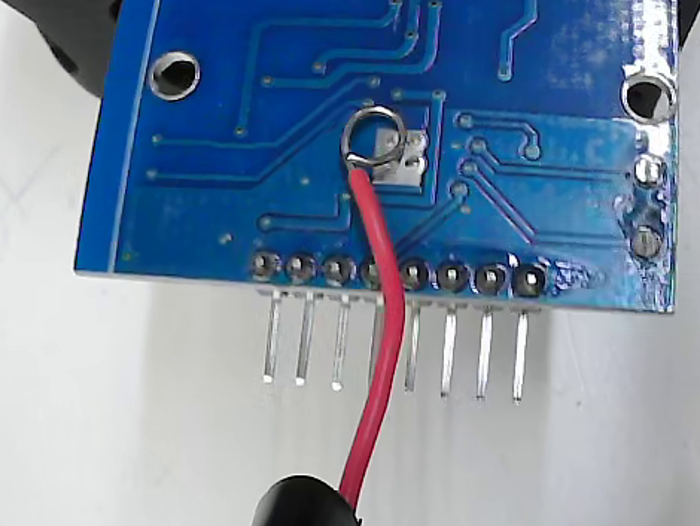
<question>Identify whichever of the point at column 160, row 2 and the point at column 64, row 416 lies farther from the camera. Answer in JSON.</question>
<answer>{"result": "point at column 64, row 416"}</answer>
<question>What depth does the camera see the point at column 227, row 410 at? Give it in millimetres. Roughly is fine. Answer in JSON.</question>
<answer>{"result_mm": 222}</answer>
<question>Please compute the straight-line distance between the point at column 592, row 274 and the point at column 160, row 2. Give it in millimetres. Roughly is fine. Answer in JSON.</question>
<answer>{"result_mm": 80}</answer>
<question>Find the real distance, not the image one, between the point at column 64, row 416 and the point at column 227, row 410. Give it in millimetres. Roughly is fine. Answer in JSON.</question>
<answer>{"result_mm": 40}</answer>
<question>How far away does the point at column 227, row 303 sit from the point where this was shot? Give it in millimetres. Roughly is fine. Answer in JSON.</question>
<answer>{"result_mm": 227}</answer>
<question>If you measured straight from the point at column 227, row 303 to the point at column 61, row 374 with a ruler, what would you get? Give it in millimetres. Roughly is fine. Answer in JSON.</question>
<answer>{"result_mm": 44}</answer>
<question>How far away does the point at column 61, row 374 sit from the point where this was shot? Give it in millimetres. Roughly is fine. Answer in JSON.</question>
<answer>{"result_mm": 230}</answer>
